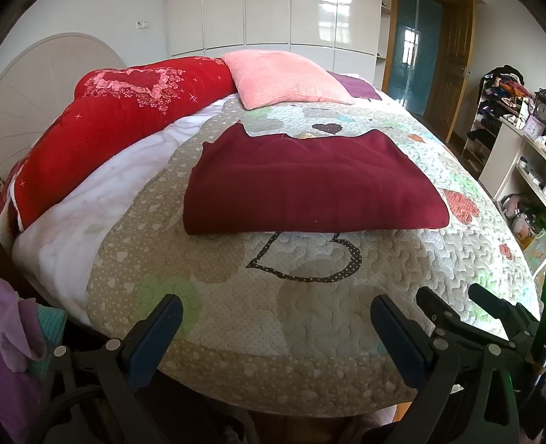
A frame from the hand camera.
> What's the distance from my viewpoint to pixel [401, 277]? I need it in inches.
8.6in
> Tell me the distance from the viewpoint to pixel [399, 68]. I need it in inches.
84.3in
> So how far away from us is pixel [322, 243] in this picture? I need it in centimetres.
25.5cm
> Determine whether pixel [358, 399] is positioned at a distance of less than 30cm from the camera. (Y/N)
Y
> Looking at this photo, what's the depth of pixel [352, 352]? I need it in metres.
0.167m
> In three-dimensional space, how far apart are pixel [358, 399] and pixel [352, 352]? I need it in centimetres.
4.7cm
